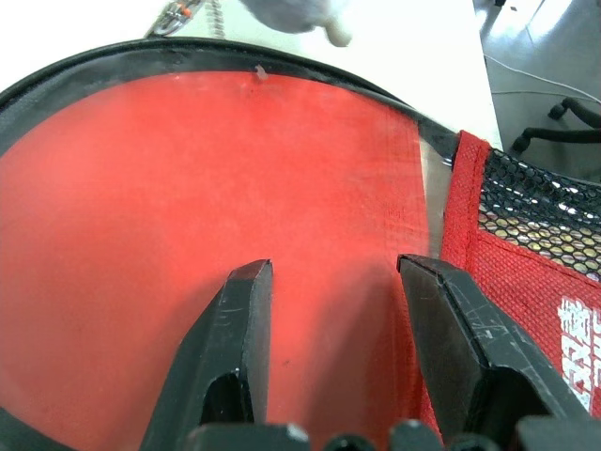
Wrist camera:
1. From the camera, how far is the spot at pixel (351,408)? Spell it out.
nine centimetres
2. How far off is the spot at pixel (499,205) from the spot at pixel (87,72)? Spell it out.
sixteen centimetres
3. What depth would a depth sensor at the camera report for the spot at pixel (499,205)? Spell it out.
thirteen centimetres
4. For my depth test, please say which of the spot at pixel (201,152) and the spot at pixel (269,66) is the farther object.
the spot at pixel (269,66)
